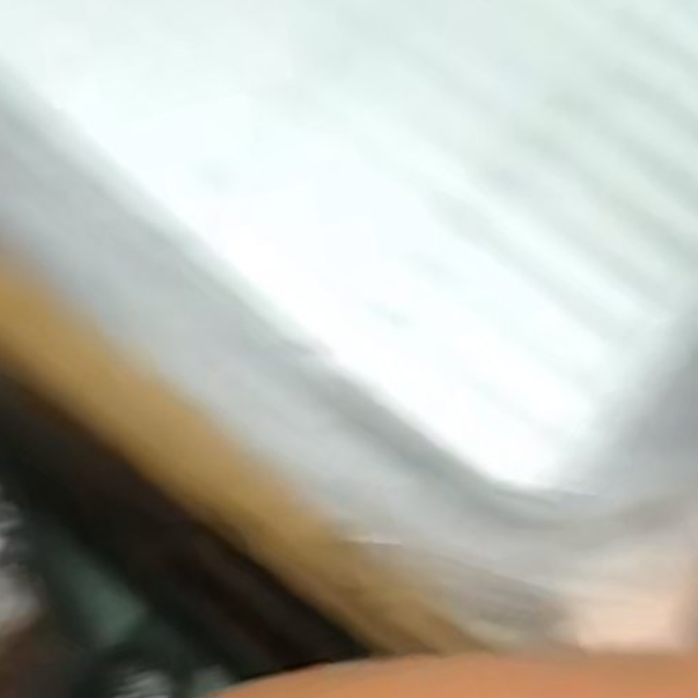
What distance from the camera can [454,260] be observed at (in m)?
0.445

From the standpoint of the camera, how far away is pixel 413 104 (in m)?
0.466

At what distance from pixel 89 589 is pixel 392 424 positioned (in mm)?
708

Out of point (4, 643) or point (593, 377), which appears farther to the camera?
point (4, 643)

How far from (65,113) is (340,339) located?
6.75 inches

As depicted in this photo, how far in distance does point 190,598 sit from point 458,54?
696mm

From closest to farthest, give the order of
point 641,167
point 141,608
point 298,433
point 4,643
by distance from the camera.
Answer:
point 298,433 → point 641,167 → point 4,643 → point 141,608

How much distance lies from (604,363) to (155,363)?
0.658ft

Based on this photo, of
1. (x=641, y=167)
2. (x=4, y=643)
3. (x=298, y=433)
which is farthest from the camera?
(x=4, y=643)

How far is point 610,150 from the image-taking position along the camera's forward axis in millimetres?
477

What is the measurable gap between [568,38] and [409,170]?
11.4 cm

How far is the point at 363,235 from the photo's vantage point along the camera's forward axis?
44.4 cm

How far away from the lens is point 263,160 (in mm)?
445

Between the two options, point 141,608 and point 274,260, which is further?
point 141,608

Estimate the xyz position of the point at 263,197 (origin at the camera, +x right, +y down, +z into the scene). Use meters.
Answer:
(-0.041, -0.070, 0.441)

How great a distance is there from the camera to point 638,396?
0.421 meters

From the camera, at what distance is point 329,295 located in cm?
43.0

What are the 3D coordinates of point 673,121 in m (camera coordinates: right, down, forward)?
(0.153, -0.109, 0.488)

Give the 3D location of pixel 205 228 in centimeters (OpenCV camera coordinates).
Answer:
(-6.7, -5.6, 43.4)

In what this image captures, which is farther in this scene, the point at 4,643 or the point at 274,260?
the point at 4,643

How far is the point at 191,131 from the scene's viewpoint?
444 mm

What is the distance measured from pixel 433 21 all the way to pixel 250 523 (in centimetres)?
26.0

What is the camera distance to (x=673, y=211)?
18.22 inches
